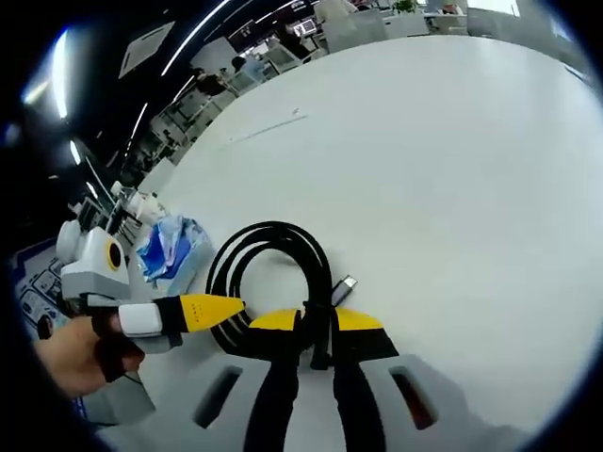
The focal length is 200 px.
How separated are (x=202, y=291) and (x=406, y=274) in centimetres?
21.7

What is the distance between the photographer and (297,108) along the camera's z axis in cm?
35.1

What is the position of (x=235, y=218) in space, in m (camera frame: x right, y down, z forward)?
(-0.098, -0.003, 0.242)

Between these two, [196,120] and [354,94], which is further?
[196,120]

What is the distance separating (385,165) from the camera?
0.565 feet

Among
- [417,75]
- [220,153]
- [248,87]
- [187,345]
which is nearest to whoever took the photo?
[187,345]

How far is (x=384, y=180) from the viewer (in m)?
0.16

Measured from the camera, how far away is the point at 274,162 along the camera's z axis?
0.883 feet

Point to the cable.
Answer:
(273, 258)

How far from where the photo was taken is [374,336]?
0.07 meters

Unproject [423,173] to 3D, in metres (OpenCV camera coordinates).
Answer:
(0.096, -0.041, 0.148)

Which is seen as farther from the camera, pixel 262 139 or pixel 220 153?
pixel 220 153

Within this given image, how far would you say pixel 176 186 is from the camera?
1.734ft

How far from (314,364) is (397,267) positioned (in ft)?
0.28

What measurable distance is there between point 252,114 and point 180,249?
17.10 inches

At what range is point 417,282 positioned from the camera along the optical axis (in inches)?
4.32

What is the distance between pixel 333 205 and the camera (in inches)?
6.96

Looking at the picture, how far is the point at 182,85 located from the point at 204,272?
5725mm
